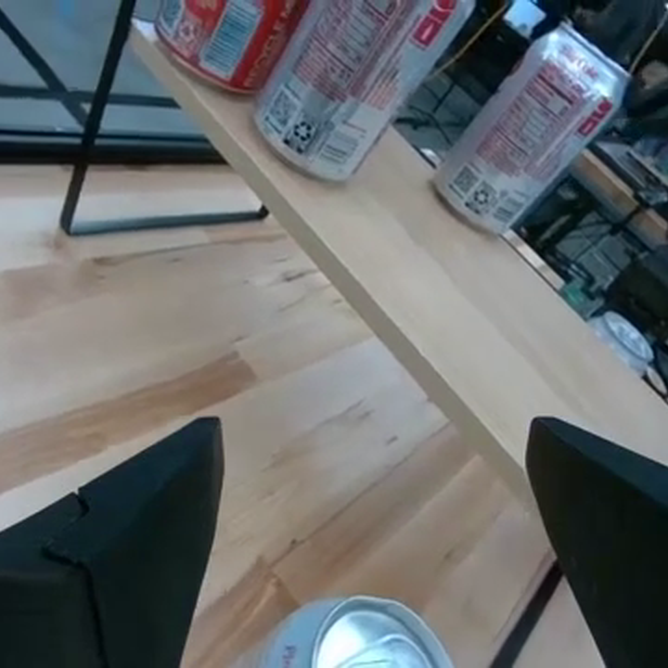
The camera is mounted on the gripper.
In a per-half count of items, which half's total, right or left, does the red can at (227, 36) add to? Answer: left
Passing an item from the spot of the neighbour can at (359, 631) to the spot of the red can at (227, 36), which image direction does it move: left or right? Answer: left
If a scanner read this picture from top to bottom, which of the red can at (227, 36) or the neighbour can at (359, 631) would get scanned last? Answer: the neighbour can
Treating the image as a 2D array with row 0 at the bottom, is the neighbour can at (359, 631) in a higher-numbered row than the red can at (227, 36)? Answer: no
